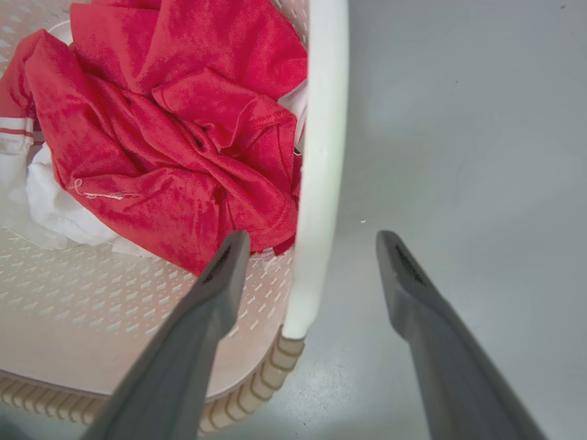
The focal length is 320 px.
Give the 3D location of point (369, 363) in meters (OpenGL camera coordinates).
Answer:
(0.070, -0.132, -0.295)

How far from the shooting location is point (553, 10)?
0.208 m

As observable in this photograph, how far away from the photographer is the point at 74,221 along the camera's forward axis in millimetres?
253

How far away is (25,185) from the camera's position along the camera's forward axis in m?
0.246

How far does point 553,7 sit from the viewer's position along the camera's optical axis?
8.18 inches

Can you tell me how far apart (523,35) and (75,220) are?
356 mm

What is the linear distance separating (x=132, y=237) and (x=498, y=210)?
285 mm

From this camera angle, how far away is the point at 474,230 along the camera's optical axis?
9.93 inches

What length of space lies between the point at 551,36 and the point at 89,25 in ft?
1.023

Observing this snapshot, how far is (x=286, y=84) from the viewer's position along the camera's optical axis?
0.241 m

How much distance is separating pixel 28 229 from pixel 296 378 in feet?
0.859

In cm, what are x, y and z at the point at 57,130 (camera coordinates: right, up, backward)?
(-16.4, 6.3, -22.8)

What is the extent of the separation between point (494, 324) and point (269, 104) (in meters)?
0.258

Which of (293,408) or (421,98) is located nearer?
(421,98)

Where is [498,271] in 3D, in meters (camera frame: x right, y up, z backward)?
(0.168, -0.042, -0.256)

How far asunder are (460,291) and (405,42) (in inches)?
7.95

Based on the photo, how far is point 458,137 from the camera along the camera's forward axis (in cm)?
23.9

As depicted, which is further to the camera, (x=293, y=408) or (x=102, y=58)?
(x=293, y=408)

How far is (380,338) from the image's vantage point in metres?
0.288

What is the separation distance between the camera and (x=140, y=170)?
0.813ft
